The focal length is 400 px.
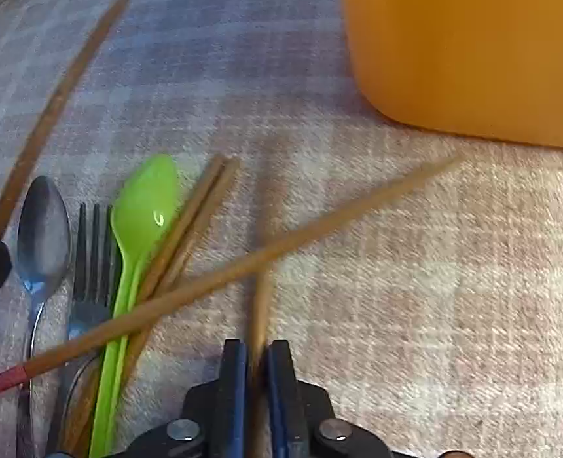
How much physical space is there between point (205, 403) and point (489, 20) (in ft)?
0.392

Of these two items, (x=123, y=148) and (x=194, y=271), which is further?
(x=123, y=148)

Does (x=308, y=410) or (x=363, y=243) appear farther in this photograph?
(x=363, y=243)

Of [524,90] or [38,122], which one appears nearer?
[524,90]

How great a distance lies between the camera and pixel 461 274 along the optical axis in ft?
0.410

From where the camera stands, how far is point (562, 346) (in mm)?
109

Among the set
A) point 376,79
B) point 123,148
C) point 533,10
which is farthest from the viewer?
point 123,148

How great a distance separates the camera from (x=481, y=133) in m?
0.135

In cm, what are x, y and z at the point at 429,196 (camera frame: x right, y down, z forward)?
(5.2, -1.2, 13.6)

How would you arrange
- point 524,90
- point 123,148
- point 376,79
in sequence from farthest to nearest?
point 123,148, point 376,79, point 524,90

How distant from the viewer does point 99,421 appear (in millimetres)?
121

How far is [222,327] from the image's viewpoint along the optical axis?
132 millimetres

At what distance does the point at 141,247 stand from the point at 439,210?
4.16 inches

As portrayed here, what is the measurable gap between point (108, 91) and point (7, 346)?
132 mm

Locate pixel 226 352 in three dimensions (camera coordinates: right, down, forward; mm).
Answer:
(-15, 35, 110)

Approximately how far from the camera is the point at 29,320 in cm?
14.5

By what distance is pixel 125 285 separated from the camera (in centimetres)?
13.5

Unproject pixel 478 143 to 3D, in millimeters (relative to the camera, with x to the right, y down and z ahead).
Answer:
(76, -33, 140)

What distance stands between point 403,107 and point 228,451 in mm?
121

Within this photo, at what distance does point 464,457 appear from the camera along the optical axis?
2.64 inches

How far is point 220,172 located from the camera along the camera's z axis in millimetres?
150

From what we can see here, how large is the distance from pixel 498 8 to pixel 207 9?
15.9 cm
